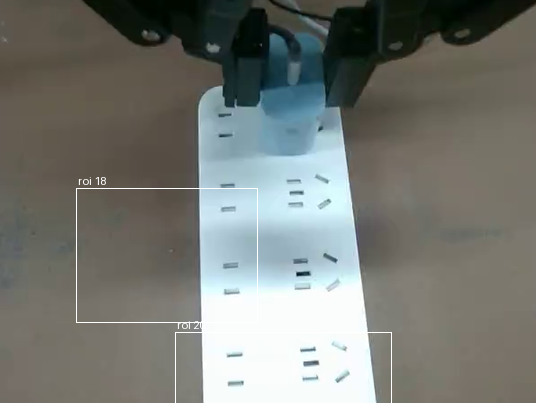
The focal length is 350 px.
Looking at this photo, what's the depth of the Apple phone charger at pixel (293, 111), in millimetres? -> 131
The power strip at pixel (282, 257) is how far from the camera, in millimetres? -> 177
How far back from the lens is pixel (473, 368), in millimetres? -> 182
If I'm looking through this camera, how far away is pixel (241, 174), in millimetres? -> 187
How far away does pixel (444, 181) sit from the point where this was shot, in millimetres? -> 207
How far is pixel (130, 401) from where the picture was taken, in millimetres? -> 182
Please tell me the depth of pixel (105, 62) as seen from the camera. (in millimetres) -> 233
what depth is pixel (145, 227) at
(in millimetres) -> 205
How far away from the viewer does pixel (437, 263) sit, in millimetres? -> 195
